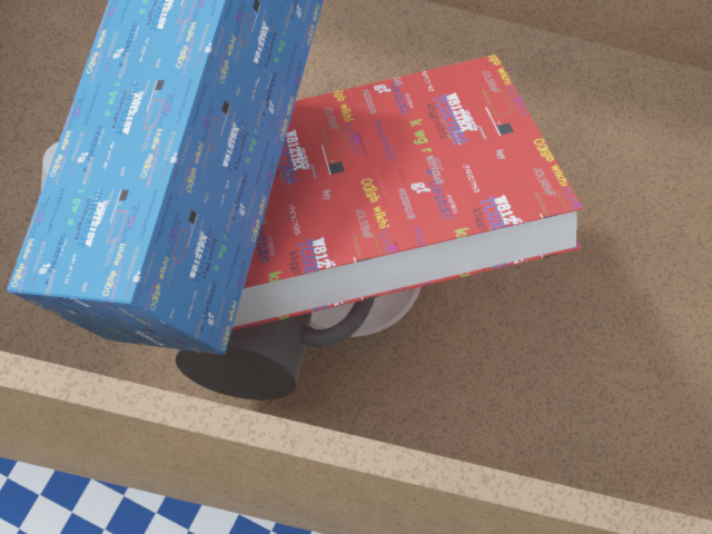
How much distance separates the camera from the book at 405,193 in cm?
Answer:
51.3
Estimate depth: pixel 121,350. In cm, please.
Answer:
62.0
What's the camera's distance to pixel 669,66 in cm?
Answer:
74.6
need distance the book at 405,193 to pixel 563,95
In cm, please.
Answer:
26.0
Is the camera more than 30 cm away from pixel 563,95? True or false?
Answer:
true
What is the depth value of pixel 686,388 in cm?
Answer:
65.8
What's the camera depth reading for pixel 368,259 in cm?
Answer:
48.6
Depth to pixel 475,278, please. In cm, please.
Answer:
66.7
